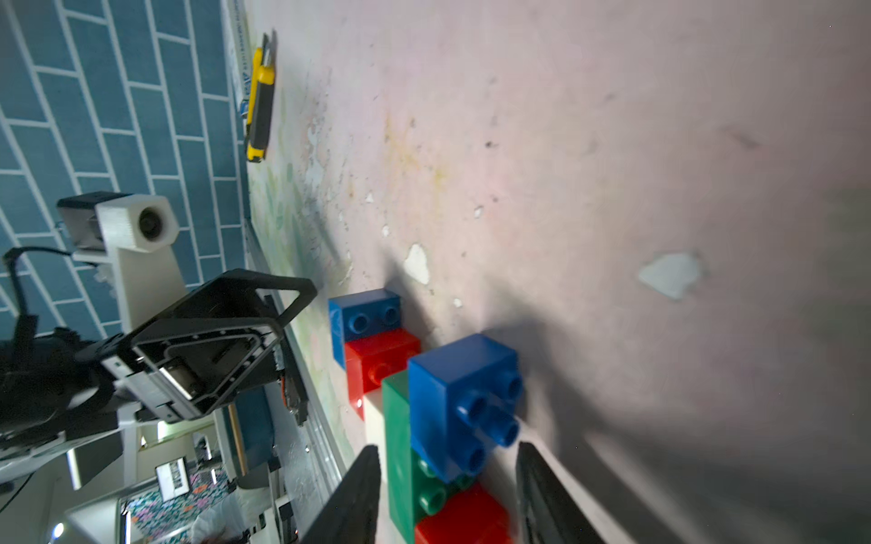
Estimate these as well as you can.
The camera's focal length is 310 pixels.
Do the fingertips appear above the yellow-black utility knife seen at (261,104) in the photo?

No

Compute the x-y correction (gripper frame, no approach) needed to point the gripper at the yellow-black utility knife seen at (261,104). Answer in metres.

0.18 metres to the left; 0.10 metres up

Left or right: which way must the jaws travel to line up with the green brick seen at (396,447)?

Left

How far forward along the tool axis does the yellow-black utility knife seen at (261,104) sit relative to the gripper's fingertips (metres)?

0.28 metres

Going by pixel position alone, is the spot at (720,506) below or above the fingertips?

Below

